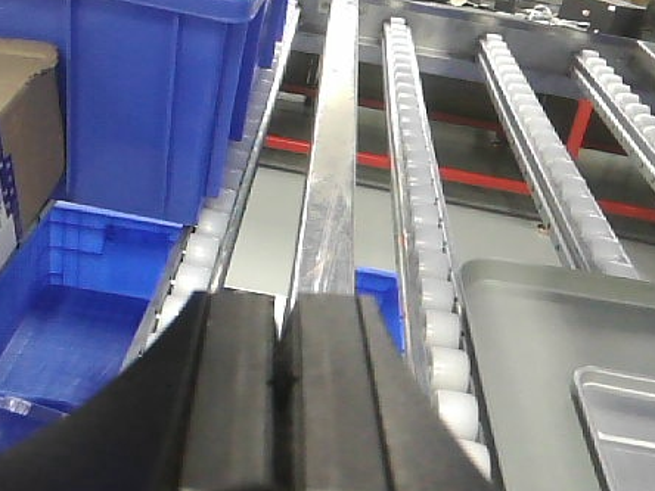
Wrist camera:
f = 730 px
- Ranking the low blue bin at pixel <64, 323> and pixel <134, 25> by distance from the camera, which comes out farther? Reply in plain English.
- The farther one is the low blue bin at pixel <64, 323>.
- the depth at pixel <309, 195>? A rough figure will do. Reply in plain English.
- Looks like 57cm.
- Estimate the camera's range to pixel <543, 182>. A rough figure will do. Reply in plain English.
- I'd say 73cm.
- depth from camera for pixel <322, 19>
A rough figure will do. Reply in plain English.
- It's roughly 110cm from the lens.
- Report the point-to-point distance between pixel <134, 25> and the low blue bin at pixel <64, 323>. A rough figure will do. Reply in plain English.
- The distance is about 75cm.
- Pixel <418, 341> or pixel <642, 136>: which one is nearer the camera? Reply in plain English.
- Pixel <418, 341> is closest.
